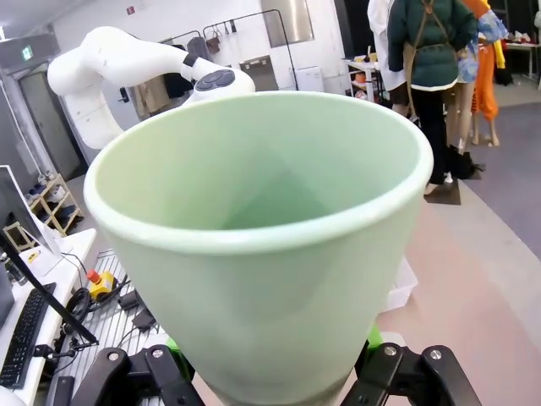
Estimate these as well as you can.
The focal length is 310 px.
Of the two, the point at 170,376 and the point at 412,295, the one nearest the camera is the point at 170,376.
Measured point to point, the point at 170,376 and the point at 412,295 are 51 centimetres apart.
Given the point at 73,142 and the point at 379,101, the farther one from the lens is the point at 73,142.
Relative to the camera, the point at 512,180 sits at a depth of 188 centimetres.
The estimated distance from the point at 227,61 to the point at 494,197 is 326 centimetres.
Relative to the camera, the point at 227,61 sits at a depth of 347 centimetres.
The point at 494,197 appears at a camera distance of 180 centimetres.
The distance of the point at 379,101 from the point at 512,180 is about 145 centimetres.
